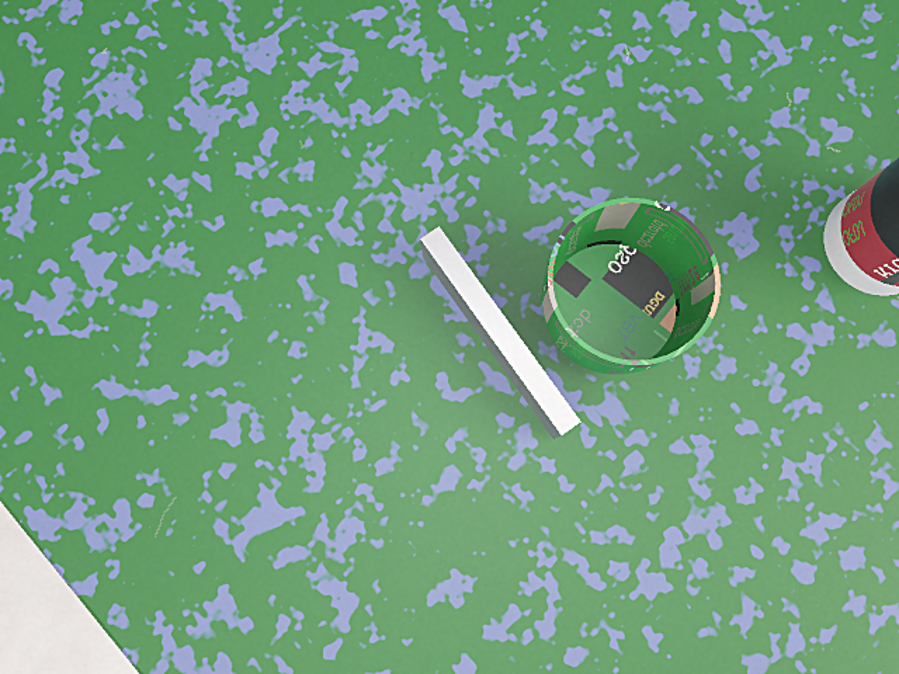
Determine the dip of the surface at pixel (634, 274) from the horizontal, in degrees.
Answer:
0
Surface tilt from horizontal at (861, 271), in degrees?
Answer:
89
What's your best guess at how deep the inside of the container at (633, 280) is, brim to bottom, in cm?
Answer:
4.1
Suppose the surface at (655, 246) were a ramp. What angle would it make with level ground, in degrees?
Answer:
83
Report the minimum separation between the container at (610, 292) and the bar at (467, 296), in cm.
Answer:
1.1
